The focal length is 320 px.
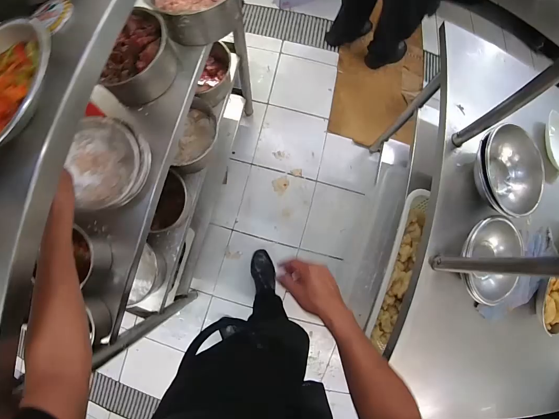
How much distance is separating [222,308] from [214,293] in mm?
79

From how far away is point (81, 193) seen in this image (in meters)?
0.474

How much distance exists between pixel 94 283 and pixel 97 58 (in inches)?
17.02

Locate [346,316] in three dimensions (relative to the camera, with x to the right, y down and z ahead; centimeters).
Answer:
(11.0, 16.7, 48.5)

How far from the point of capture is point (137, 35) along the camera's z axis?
0.489m

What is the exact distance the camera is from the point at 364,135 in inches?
58.90

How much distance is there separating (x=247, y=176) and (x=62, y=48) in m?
1.197

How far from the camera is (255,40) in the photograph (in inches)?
60.90

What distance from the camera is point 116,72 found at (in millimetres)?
490

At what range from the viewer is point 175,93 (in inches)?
23.15

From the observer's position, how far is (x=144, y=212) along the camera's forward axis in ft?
1.843

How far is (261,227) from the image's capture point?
1439 mm

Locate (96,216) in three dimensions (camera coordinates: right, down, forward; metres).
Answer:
(-0.349, 0.019, 0.549)

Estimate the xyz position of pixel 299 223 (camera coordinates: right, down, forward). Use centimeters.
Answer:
(9.0, 6.4, 145.1)

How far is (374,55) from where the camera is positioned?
140.4cm

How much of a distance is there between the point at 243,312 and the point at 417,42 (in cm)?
174.4

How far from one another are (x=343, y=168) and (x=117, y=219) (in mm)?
1125
